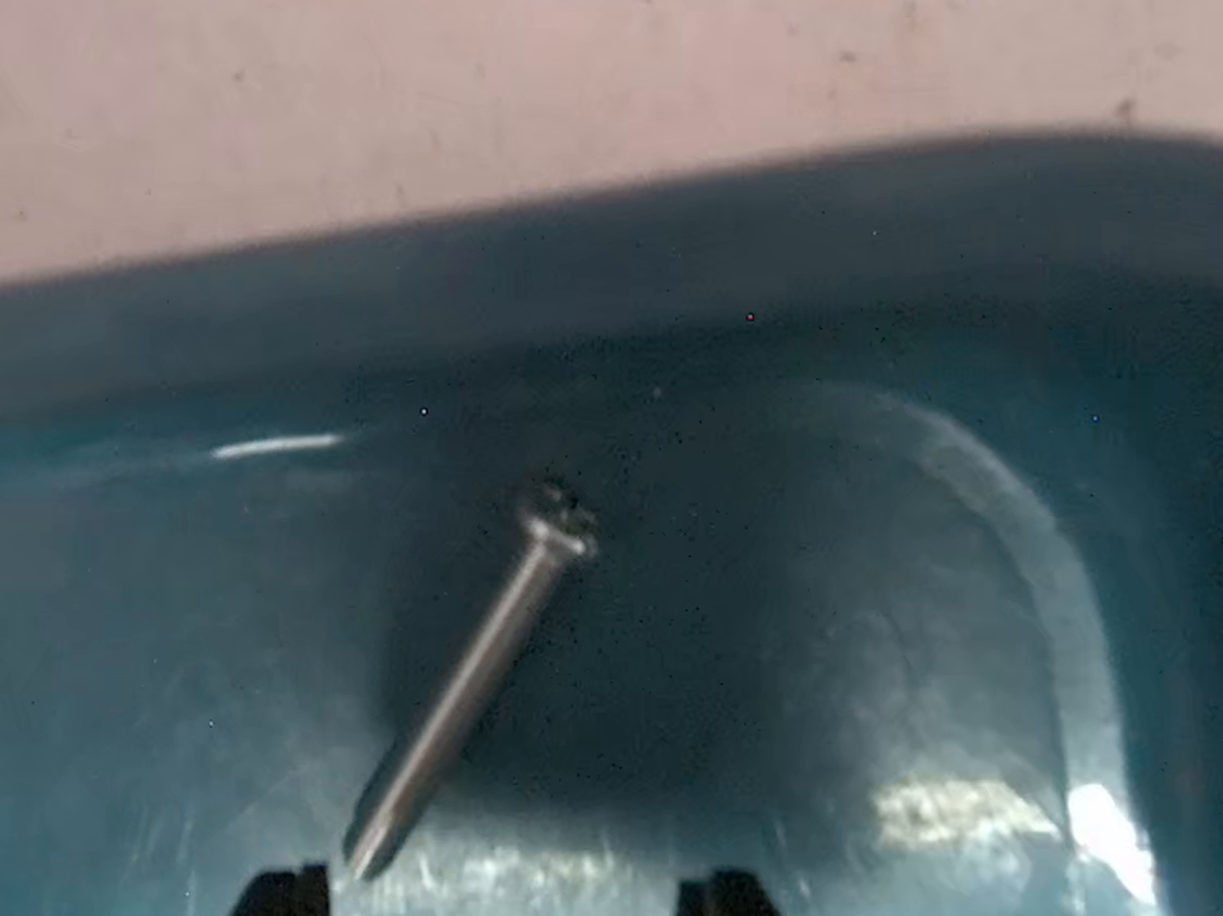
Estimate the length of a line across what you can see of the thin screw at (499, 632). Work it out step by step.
True span ≈ 4.5 cm
Edges: (369, 877), (571, 499)
Apparent span = √((571 - 369)² + (877 - 499)²) = 429 px
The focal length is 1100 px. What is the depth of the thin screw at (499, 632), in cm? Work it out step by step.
Distance from the camera = focal length × true span / apparent span = 1100 × 4.5 / 429 = 11.5 cm
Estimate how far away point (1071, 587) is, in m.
0.108
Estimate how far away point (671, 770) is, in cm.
11.5
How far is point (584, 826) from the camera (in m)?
0.117
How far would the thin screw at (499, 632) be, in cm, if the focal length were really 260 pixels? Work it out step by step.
Distance from the camera = focal length × true span / apparent span = 260 × 4.5 / 429 = 2.7 cm
